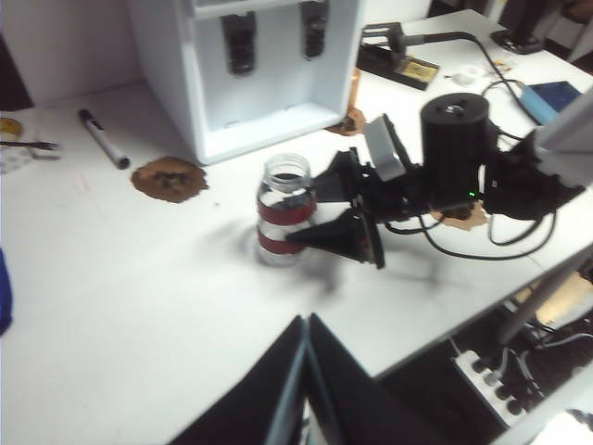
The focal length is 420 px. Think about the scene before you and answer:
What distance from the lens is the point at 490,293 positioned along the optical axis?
0.485 m

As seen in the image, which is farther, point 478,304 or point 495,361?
point 495,361

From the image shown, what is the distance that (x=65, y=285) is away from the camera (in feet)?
1.540

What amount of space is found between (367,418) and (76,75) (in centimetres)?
77.6

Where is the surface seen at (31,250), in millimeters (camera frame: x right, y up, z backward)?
(-323, -31, -498)

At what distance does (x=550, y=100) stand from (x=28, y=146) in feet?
2.611

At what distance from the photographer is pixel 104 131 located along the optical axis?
0.644 meters

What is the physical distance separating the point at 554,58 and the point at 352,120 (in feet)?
1.636

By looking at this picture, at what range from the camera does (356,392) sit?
0.068m

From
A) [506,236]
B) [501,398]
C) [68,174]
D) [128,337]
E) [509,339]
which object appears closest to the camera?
[128,337]

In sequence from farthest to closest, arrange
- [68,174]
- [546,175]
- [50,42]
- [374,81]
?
[374,81]
[50,42]
[68,174]
[546,175]

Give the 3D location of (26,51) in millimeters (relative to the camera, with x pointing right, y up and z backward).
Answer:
(-414, 257, -624)

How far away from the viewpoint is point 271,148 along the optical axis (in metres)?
0.628

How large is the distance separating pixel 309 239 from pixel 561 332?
113.7 cm

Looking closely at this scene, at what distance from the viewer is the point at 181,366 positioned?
1.369 feet

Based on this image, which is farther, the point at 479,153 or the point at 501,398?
the point at 501,398

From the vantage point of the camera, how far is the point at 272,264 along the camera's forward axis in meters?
0.493

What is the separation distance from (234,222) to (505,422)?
95.6 cm

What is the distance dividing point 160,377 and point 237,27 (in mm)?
381

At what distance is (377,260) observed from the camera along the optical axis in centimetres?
40.0

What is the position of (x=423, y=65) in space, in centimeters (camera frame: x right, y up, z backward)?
(22.4, 29.9, -79.4)

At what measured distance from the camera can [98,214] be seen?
0.536 m

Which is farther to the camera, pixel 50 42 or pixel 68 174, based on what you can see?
pixel 50 42
